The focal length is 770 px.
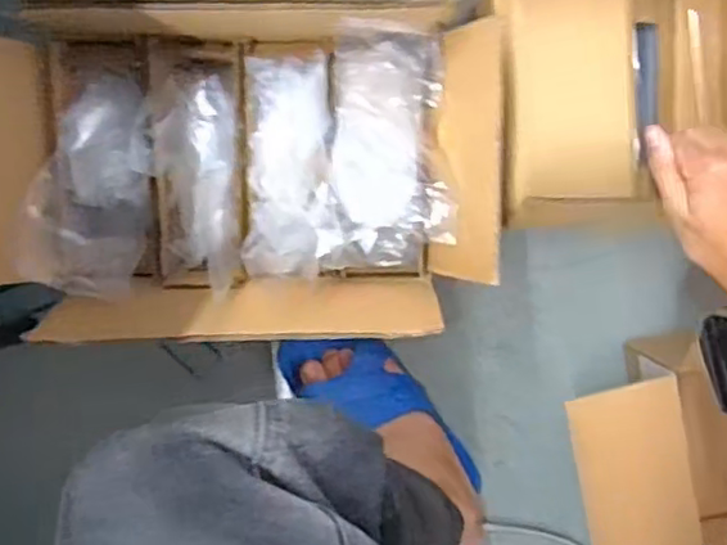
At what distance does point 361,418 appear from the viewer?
771 millimetres

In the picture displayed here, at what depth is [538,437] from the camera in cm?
80.8

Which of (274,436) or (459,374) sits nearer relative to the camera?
(274,436)

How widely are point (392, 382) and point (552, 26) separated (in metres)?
0.367

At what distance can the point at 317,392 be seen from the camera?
77.1 centimetres

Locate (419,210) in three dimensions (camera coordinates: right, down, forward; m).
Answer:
(0.042, -0.047, 0.584)

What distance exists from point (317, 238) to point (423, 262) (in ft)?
0.375

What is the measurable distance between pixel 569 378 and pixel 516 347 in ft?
0.230

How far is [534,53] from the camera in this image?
24.81 inches

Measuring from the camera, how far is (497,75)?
1.790 feet

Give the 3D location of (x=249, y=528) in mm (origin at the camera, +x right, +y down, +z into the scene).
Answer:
(-50, 113, 339)

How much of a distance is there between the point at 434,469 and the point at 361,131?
359 mm

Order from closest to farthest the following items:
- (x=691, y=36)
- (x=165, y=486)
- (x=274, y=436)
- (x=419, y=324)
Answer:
1. (x=165, y=486)
2. (x=274, y=436)
3. (x=419, y=324)
4. (x=691, y=36)

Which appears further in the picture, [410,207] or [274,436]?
[410,207]

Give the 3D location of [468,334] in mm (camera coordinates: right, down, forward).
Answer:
(107, 64, 787)

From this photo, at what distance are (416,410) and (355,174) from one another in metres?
0.289

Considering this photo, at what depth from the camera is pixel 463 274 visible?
0.582m

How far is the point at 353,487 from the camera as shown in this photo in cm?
42.2

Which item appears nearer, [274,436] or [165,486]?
[165,486]

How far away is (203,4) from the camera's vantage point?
0.549 metres

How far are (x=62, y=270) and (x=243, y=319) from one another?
0.149 meters

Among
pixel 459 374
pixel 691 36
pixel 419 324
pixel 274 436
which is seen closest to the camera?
pixel 274 436

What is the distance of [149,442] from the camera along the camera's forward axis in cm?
36.8
